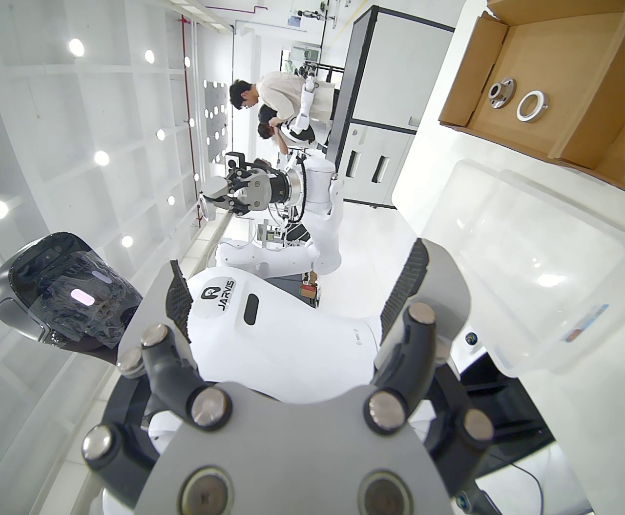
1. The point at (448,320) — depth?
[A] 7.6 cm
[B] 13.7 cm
A
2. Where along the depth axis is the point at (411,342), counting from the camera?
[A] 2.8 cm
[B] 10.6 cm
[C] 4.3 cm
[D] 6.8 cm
D
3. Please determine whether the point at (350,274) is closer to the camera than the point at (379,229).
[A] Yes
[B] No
B
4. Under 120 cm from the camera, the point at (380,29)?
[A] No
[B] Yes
B
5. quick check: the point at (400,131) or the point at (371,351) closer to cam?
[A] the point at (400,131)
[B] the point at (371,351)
B
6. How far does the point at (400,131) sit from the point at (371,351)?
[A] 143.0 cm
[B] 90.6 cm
B
